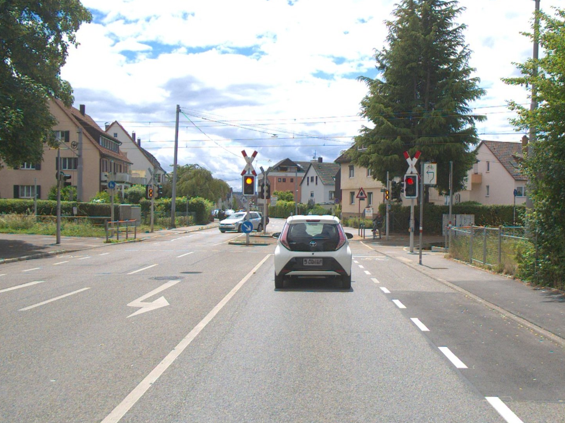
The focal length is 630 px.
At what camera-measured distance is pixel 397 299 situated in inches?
443

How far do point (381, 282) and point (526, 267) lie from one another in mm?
3446

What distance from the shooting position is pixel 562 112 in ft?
39.4

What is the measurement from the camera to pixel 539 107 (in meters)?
14.4

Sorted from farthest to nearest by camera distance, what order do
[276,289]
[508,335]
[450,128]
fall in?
[450,128] → [276,289] → [508,335]

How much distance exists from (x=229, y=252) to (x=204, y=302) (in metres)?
13.9

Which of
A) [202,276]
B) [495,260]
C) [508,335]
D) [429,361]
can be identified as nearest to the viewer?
[429,361]

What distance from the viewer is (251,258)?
21.6 metres

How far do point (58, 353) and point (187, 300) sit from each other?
14.0 feet

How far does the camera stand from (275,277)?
50.6ft

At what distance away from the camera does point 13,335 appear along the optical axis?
26.3ft

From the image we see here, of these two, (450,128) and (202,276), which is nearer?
(202,276)

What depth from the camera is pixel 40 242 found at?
28916 mm

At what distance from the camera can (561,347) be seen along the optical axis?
288 inches

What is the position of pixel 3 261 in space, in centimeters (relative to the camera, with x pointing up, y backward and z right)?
(-143, -1947, -832)

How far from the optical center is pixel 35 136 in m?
24.3

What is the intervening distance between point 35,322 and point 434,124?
3182 centimetres

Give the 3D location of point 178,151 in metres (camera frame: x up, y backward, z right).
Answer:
(4.87, -54.24, -8.83)

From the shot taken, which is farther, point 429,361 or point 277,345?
point 277,345

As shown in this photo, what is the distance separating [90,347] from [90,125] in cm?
7642

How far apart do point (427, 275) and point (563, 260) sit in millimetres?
4042

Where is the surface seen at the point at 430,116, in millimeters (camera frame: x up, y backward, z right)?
(5610, -38264, 9120)

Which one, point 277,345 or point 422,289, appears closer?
point 277,345
